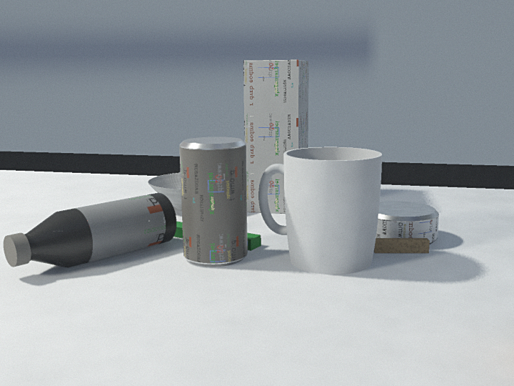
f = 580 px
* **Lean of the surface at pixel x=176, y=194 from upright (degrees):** 42°
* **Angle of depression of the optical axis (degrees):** 12°
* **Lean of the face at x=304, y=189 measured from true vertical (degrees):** 1°
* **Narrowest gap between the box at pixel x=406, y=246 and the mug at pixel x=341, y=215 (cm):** 1.1 centimetres
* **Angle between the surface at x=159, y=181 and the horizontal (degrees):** 49°
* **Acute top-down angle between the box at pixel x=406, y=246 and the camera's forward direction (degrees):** 88°
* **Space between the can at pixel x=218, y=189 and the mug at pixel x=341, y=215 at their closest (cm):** 1.6 centimetres
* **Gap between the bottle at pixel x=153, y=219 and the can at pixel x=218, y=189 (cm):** 2.6 centimetres
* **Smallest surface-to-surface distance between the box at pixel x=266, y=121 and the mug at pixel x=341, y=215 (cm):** 14.8 centimetres
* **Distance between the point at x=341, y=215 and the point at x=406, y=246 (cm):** 11.5 centimetres
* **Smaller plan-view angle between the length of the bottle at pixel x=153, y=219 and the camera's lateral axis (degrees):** 45°
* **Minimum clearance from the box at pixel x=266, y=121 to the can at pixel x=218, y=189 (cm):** 16.2 centimetres
